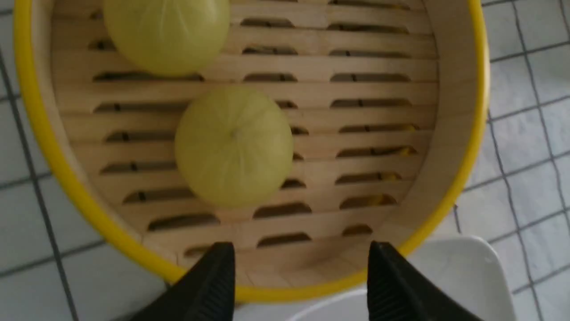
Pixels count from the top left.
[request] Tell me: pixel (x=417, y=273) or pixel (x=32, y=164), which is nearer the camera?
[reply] pixel (x=417, y=273)
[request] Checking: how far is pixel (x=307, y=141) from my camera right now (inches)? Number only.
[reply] 8.4
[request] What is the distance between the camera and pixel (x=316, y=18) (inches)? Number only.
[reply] 8.8
